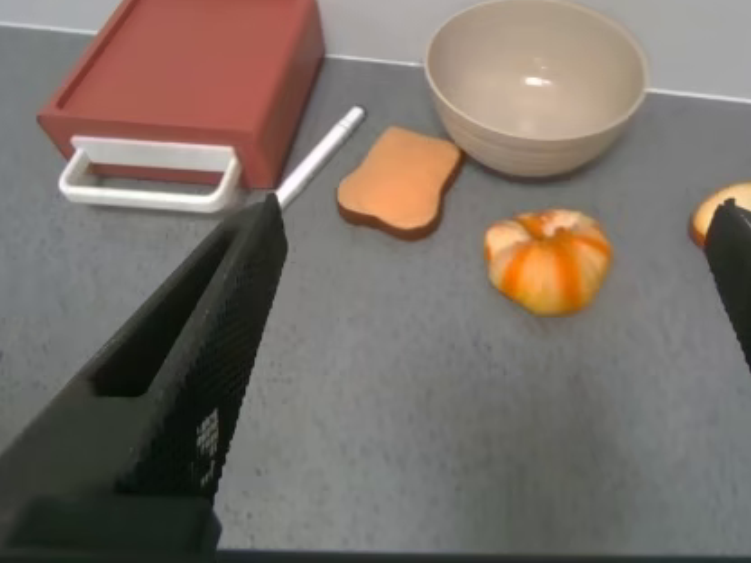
estimated depth of the handle at (96, 150) - 0.52 m
the handle at (96, 150) length estimate - 0.16 m
